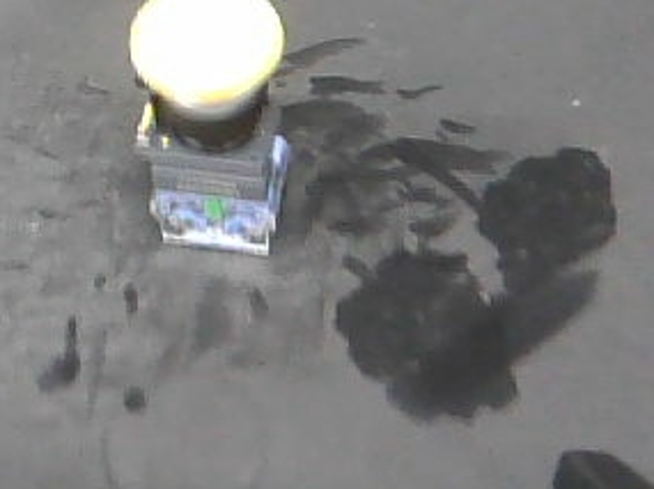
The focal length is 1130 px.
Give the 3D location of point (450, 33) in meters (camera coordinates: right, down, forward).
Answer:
(0.042, -0.072, 0.394)

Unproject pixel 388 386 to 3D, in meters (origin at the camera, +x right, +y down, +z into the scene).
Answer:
(0.017, 0.039, 0.315)

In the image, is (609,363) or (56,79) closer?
(609,363)

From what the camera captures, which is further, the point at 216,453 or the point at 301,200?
the point at 301,200

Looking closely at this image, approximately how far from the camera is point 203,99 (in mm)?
283

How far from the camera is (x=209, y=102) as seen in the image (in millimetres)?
284

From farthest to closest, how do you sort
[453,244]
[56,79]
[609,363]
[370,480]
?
[56,79]
[453,244]
[609,363]
[370,480]

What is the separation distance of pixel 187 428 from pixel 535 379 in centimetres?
9.7

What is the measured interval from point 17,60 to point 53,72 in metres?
0.01

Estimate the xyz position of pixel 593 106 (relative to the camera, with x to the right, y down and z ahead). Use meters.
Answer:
(0.085, -0.044, 0.375)

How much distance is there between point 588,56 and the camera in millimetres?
389

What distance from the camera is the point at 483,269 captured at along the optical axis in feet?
1.11

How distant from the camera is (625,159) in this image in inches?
14.28

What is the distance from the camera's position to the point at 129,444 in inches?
11.92

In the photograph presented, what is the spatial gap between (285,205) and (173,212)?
3.8 centimetres

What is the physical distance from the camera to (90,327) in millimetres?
323

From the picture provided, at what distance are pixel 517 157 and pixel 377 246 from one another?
5.7 cm

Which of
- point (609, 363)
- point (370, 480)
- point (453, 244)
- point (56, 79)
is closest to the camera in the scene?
point (370, 480)

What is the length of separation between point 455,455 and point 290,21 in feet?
0.55

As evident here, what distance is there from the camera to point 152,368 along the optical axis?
0.32 metres

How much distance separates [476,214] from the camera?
349mm

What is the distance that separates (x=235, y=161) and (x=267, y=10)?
0.04 m

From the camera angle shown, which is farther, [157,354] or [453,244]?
[453,244]
